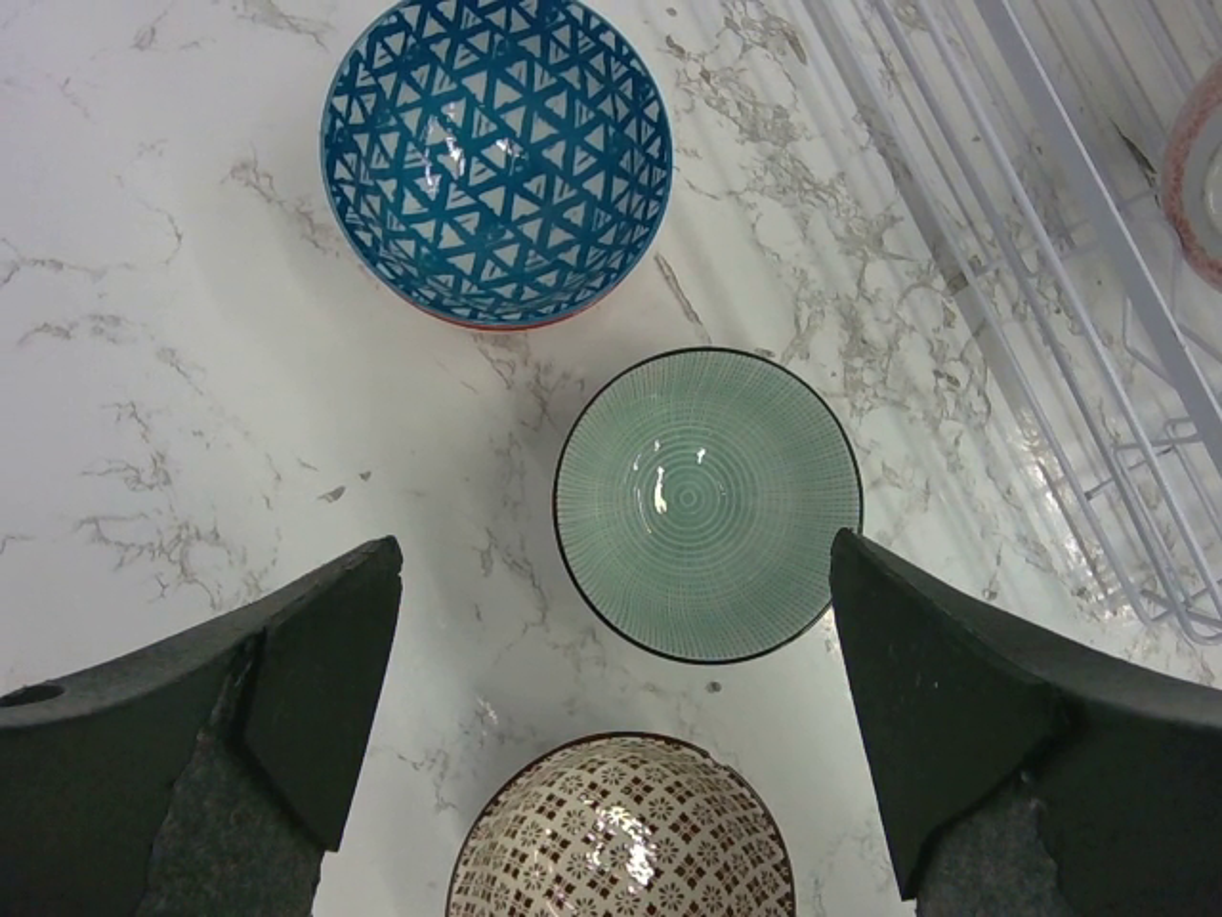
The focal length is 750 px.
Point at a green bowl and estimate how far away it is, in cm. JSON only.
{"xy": [707, 495], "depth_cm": 31.2}
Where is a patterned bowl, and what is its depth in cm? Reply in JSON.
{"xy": [499, 132], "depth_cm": 29.5}
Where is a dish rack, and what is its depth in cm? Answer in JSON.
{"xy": [1117, 333], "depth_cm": 35.7}
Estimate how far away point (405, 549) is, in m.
0.308
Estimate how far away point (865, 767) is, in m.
0.320
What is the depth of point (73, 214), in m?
0.308
